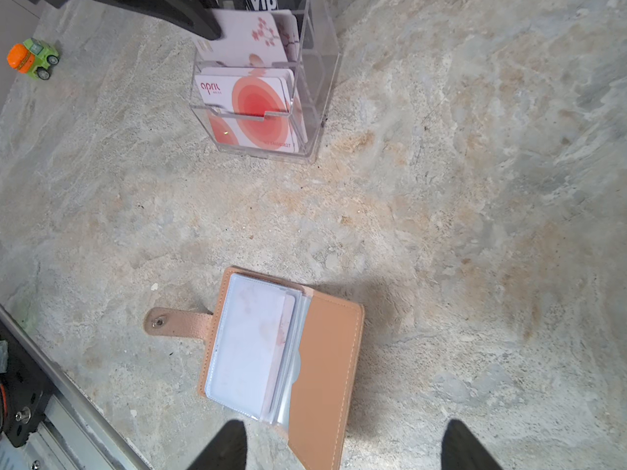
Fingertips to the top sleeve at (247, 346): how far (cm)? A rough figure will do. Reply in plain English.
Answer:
Around 19 cm to the top sleeve at (247, 346).
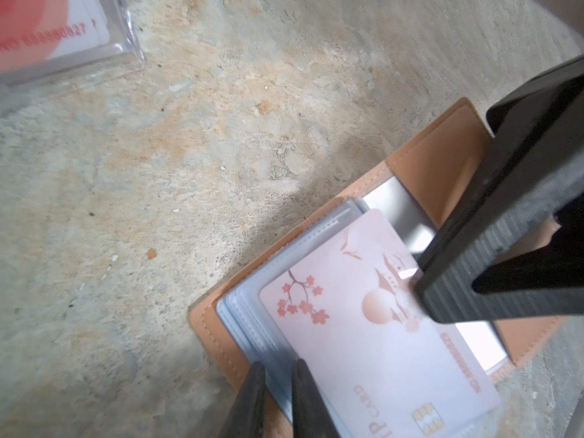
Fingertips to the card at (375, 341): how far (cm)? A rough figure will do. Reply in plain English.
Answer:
Around 4 cm to the card at (375, 341).
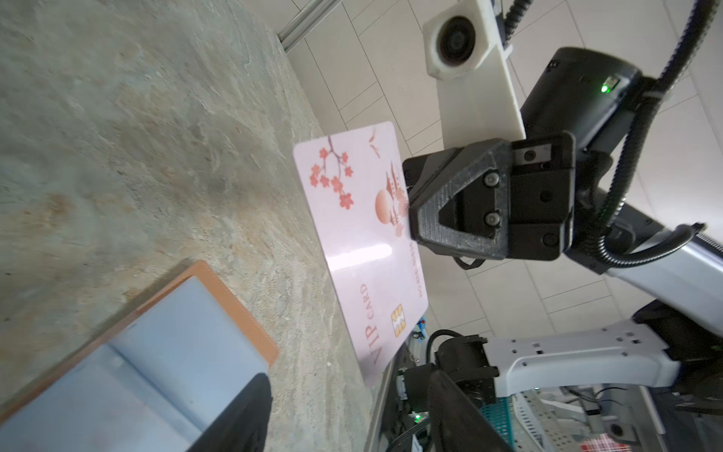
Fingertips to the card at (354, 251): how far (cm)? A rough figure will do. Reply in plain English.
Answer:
Around 5 cm to the card at (354, 251).
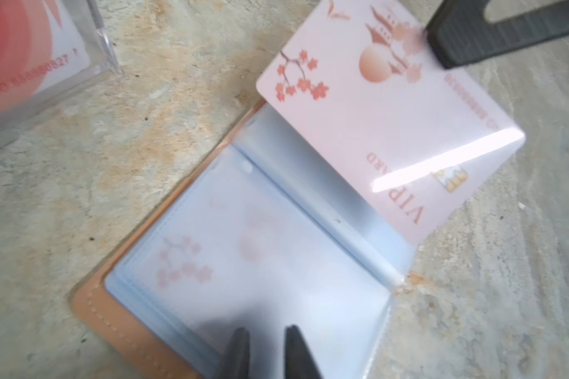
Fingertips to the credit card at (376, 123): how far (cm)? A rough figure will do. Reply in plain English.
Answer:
Around 8 cm to the credit card at (376, 123).
